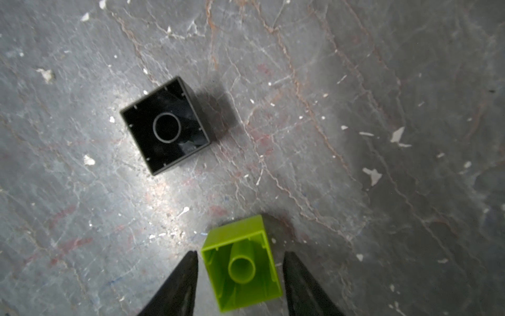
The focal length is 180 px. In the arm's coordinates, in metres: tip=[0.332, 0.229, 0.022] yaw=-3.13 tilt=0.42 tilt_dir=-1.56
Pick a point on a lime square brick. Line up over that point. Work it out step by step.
Lime square brick: at (242, 263)
Spot straight below the gripper: (245, 259)
Offset right in the image ≈ -0.001 m
Offset up in the image ≈ -0.003 m
Image right, in the arm's axes = (cos(yaw), sin(yaw)) = (cos(-3.13), sin(-3.13)) = (-1.000, -0.012)
Image up, in the arm's axes = (-sin(yaw), cos(yaw)) = (0.012, -1.000)
Move = offset right · image right + offset up · image up = -0.001 · (-1.000, -0.012) + (-0.003) · (0.012, -1.000) = (0.001, 0.003) m
New position = tip + move = (0.332, 0.229) + (0.001, 0.003) = (0.333, 0.232) m
Distance to move = √(0.001² + 0.003²) = 0.003 m
Lined up to begin with (within 0.02 m)? 0.003 < 0.02, so yes
